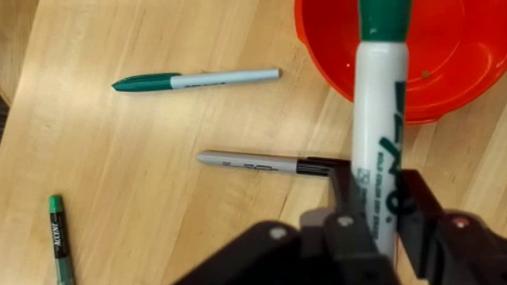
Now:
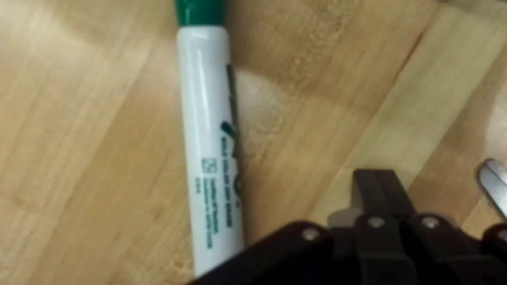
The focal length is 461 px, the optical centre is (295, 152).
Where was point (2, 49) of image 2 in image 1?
[134, 234]
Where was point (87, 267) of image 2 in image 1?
out of view
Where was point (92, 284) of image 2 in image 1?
out of view
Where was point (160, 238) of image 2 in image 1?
out of view
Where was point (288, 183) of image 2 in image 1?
hidden
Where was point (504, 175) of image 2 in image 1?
hidden
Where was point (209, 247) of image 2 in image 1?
out of view
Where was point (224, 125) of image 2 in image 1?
moved
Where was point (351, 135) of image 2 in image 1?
hidden
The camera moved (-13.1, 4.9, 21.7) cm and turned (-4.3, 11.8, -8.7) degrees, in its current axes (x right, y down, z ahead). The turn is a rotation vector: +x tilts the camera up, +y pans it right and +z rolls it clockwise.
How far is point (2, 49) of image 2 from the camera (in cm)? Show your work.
In image 1: (134, 234)
Lens distortion: small
Without the rotation = (134, 234) rotated by (4.3, -11.8, 8.7) degrees = (10, 170)
Parallax in y = 170 - 49 = 121 px
Pixels from centre = 170 - 152 = 18 px
Depth = (focal length * move down - pixels from centre * move ahead) / parallax = (461 * 4.9 - 18 * 21.7) / 121 = (2258.9 - 390.6) / 121 = 1868.3 / 121 = 15.4 cm
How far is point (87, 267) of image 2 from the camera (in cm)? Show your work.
In image 1: out of view, so can't triangulate
Estimated depth ~ 17.2 cm
